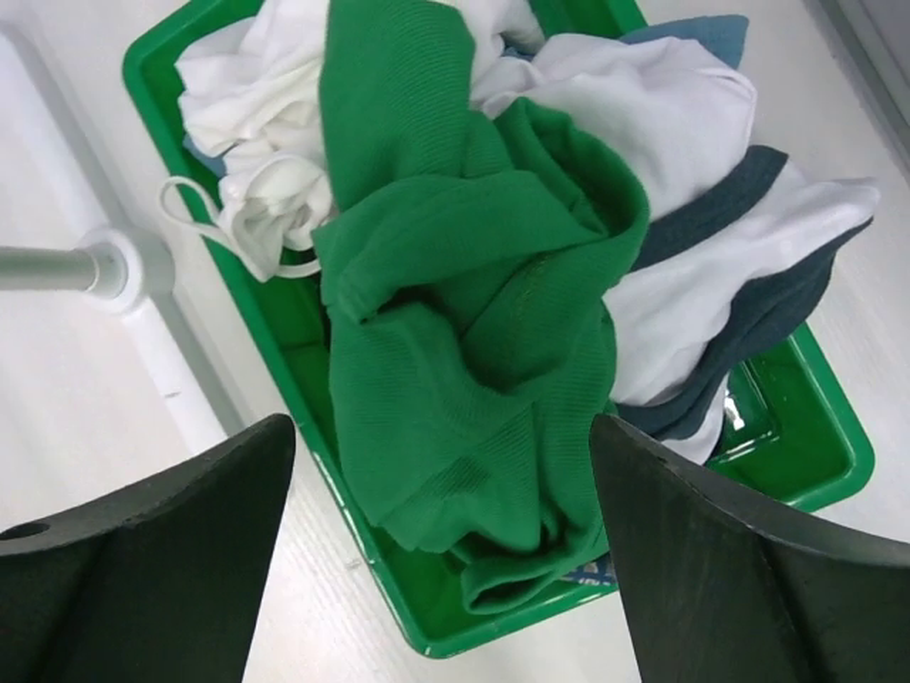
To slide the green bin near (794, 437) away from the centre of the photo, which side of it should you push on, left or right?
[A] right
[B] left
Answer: B
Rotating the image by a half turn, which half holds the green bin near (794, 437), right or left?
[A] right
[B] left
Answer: B
